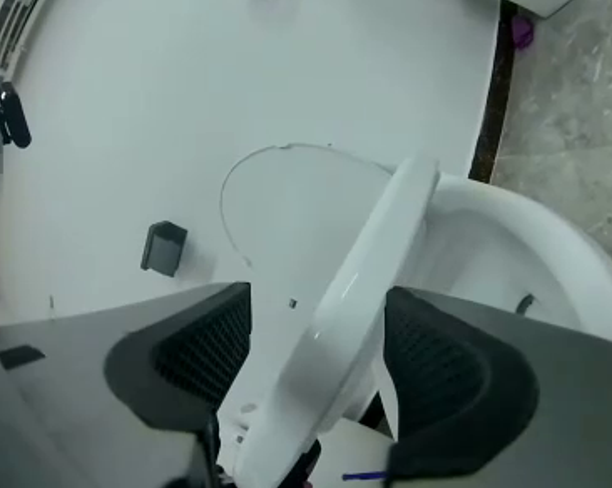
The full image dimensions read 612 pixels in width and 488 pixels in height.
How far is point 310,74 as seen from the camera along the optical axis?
2.408 ft

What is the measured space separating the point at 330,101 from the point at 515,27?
0.861 meters

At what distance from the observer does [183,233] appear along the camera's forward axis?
2.994 ft

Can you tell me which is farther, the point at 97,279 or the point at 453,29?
the point at 97,279

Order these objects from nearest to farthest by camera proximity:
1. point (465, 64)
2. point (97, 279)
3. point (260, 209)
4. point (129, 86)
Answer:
point (260, 209) → point (465, 64) → point (129, 86) → point (97, 279)

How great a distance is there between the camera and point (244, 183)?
1.955 ft

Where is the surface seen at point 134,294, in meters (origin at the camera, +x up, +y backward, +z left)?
(-0.256, -1.014, 0.725)

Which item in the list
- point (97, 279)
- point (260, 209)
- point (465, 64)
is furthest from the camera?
point (97, 279)

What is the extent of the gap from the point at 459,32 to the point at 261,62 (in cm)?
79.1

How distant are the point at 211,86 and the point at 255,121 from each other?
0.749ft

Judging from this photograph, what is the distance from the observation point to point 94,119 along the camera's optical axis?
839 mm

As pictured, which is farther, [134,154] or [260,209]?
[134,154]

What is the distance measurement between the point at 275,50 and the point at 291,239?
68.8 centimetres

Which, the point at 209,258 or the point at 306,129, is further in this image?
the point at 209,258

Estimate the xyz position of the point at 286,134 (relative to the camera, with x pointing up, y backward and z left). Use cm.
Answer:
(36.7, -79.6, 6.9)

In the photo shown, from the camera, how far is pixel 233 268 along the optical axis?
93.3 cm

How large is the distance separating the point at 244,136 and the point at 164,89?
1.332 feet

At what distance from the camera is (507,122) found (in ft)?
2.336

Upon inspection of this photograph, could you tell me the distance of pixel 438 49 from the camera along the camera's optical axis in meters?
0.667

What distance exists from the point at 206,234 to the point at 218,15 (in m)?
0.868

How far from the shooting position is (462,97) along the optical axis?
712mm

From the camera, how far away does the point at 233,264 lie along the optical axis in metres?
0.930

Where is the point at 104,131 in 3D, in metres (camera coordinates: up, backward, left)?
(0.419, -0.848, 0.883)
